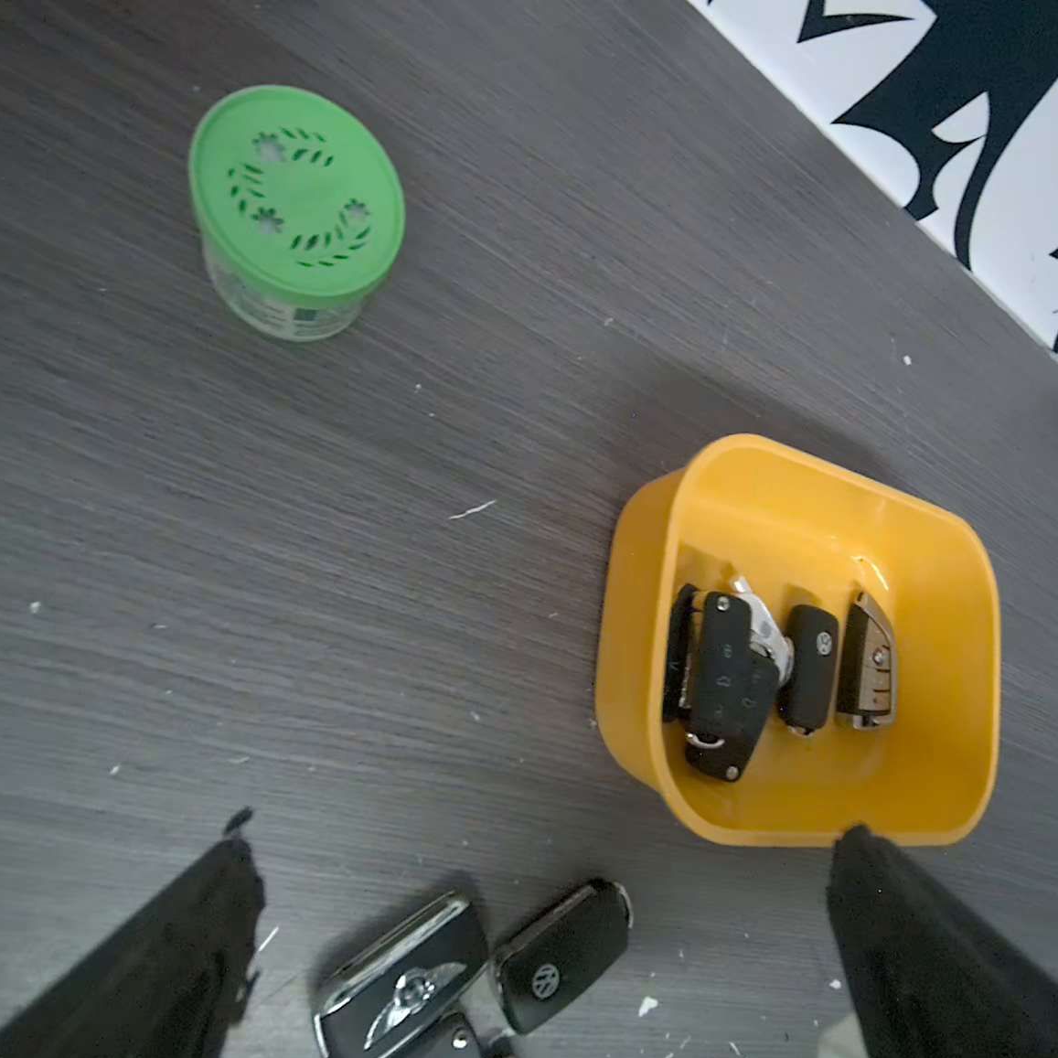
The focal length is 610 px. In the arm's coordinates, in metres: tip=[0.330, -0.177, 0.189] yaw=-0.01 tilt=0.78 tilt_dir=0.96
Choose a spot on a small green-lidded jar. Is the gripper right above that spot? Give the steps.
Small green-lidded jar: pixel (295, 185)
Going straight down, the gripper lands at: (328, 727)
Error right in the picture ≈ -0.030 m
Error up in the picture ≈ 0.176 m
Picture right, in the arm's axes = (cos(yaw), sin(yaw)) = (cos(-0.01), sin(-0.01)) = (1.000, -0.010)
Picture up, in the arm's axes = (-sin(yaw), cos(yaw)) = (0.010, 1.000)
Move = error right × picture right + error up × picture up = -0.030 × (1.000, -0.010) + 0.176 × (0.010, 1.000) = (-0.028, 0.176) m
Target = tip + move = (0.330, -0.177) + (-0.028, 0.176) = (0.302, -0.001) m
Length of the move = √((-0.028)² + 0.176²) = 0.178 m
Lined up (within 0.02 m)? 0.178 ≥ 0.02, so no
